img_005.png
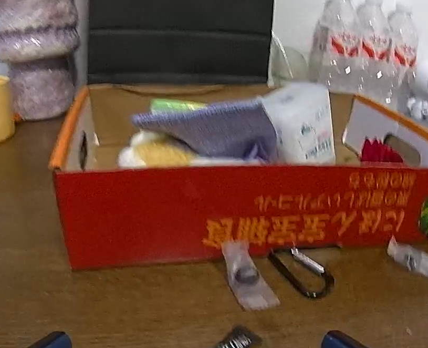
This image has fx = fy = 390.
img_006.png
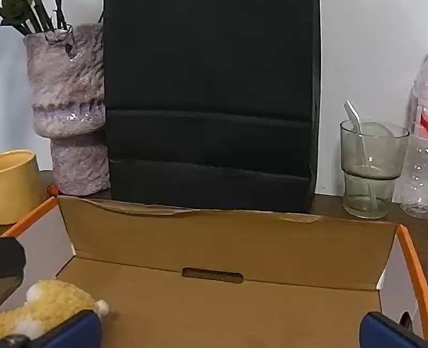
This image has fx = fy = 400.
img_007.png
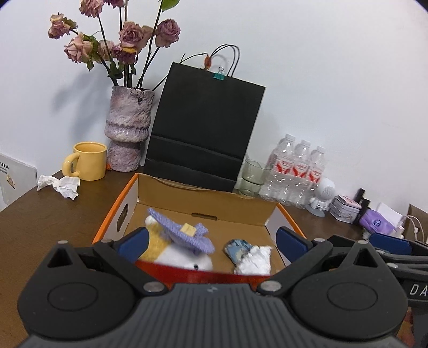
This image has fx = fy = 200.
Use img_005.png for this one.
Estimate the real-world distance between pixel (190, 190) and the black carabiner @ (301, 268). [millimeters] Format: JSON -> {"value_mm": 93}
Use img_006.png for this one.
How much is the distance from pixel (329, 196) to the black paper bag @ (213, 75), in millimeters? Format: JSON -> {"value_mm": 233}
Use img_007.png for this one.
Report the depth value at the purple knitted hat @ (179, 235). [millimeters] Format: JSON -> {"value_mm": 220}
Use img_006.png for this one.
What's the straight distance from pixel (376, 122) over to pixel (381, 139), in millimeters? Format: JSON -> {"value_mm": 88}
